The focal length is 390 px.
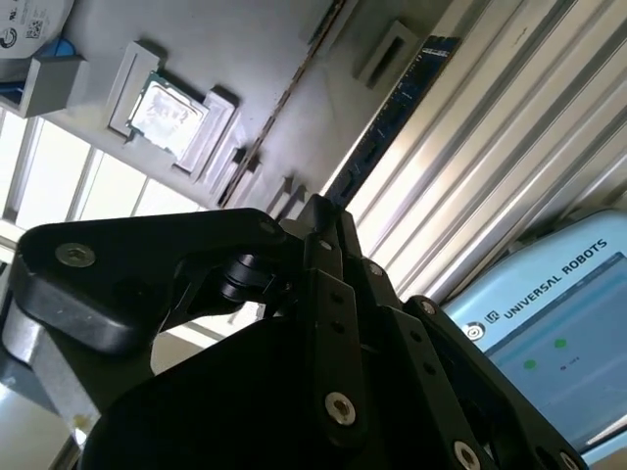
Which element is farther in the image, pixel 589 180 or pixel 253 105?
pixel 589 180

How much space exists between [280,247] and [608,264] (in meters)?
0.25

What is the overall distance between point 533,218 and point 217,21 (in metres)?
0.24

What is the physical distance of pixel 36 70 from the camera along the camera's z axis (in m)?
0.19

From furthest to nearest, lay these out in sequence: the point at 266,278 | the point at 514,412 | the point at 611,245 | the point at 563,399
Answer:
the point at 563,399
the point at 611,245
the point at 266,278
the point at 514,412

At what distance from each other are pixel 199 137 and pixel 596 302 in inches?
11.50

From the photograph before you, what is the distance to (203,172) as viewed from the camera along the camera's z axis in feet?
0.81

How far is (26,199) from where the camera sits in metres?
0.27

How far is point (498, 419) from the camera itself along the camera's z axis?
85 millimetres

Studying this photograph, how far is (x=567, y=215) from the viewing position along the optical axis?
0.897 feet

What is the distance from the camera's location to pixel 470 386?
93mm

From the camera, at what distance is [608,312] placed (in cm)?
27.7

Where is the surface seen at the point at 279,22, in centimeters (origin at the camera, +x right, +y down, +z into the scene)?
(-1.8, -11.7, 21.2)

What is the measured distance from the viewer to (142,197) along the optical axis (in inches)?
10.60

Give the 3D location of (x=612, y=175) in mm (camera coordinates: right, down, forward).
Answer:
(205, -40, 261)

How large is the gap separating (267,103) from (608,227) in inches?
8.94

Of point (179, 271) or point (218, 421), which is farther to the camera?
point (179, 271)

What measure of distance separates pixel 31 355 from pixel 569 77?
0.29 metres

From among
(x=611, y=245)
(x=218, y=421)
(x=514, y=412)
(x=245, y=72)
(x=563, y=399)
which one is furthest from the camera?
(x=563, y=399)

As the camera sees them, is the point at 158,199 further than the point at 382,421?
Yes

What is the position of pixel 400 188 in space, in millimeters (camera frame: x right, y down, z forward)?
(60, -32, 266)

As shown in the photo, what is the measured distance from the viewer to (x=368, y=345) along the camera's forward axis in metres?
0.10
